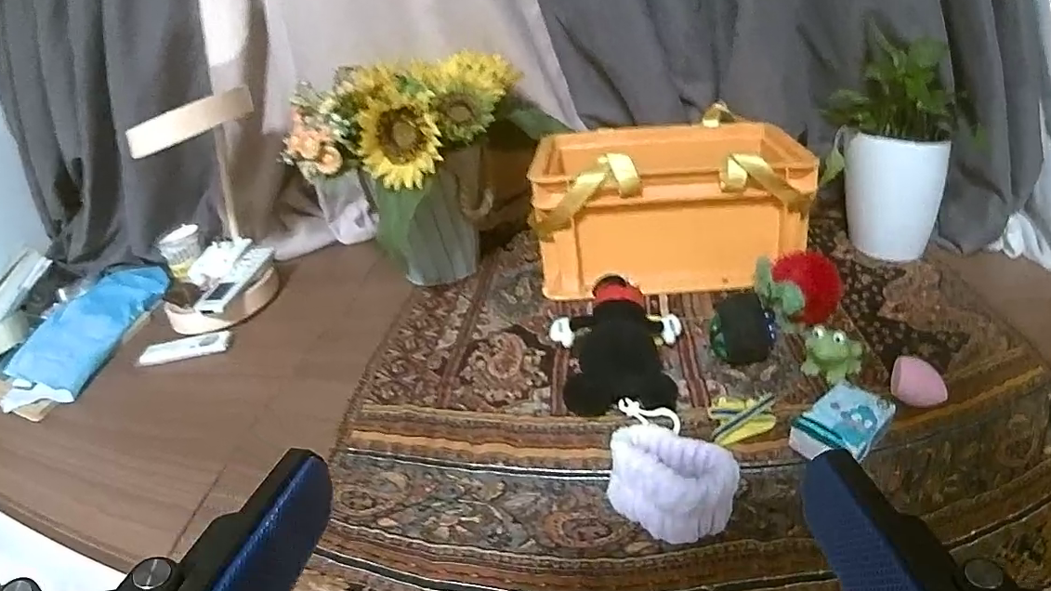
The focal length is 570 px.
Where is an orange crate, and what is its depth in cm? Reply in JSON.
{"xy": [663, 206], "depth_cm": 55.8}
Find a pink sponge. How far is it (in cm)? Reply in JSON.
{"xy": [916, 382], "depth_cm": 39.4}
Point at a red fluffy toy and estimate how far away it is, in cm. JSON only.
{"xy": [797, 285], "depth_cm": 50.0}
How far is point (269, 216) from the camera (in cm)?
84.1
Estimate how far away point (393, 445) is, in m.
0.437
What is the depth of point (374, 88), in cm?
54.6
